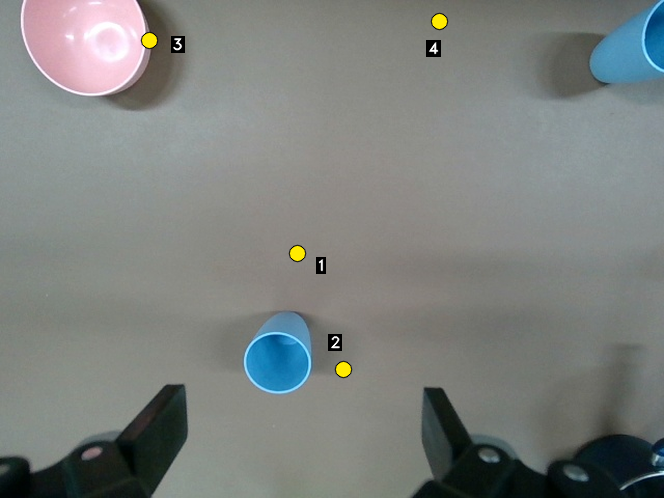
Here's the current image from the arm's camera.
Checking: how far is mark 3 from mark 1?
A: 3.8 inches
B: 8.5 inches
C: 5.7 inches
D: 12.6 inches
D: 12.6 inches
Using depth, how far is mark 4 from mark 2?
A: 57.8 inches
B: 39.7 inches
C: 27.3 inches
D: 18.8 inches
D: 18.8 inches
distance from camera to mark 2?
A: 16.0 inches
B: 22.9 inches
B: 22.9 inches
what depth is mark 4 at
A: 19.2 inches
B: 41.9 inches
A: 19.2 inches
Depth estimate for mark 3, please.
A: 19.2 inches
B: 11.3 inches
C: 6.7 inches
A: 19.2 inches
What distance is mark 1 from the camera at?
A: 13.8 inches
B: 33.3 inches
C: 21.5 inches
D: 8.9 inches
C: 21.5 inches
